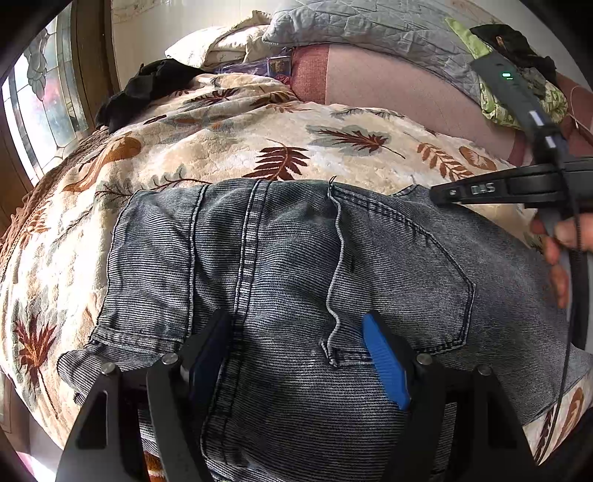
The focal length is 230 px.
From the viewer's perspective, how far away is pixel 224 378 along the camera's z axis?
0.088 meters

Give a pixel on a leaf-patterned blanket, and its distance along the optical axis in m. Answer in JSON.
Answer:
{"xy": [259, 148], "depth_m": 0.271}

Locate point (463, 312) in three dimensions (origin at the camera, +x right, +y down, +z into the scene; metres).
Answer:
(0.122, 0.041, 0.127)

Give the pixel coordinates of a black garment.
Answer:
(147,84)

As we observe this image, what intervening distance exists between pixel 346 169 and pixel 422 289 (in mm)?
175

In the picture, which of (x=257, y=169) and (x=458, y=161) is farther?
(x=458, y=161)

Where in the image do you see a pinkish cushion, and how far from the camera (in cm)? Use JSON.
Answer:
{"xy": [389, 81], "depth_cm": 41.6}

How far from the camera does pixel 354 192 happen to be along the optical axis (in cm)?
15.6

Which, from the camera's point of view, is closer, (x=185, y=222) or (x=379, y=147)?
(x=185, y=222)

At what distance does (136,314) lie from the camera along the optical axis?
3.96 inches

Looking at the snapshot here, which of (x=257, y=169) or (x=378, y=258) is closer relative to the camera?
(x=378, y=258)

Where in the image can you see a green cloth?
[496, 107]

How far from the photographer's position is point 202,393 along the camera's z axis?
0.211 feet

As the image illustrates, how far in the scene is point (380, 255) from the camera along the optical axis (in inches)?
5.24

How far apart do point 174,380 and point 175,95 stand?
69.1 cm

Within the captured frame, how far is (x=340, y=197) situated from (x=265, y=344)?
10.4 cm

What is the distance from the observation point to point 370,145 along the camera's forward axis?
30.7cm

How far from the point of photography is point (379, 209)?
0.157 meters

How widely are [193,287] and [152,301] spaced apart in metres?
0.027

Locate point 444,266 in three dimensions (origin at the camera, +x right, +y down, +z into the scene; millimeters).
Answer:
(116, 9, 149)

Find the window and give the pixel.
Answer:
(45,110)

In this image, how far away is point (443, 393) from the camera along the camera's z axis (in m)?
0.050
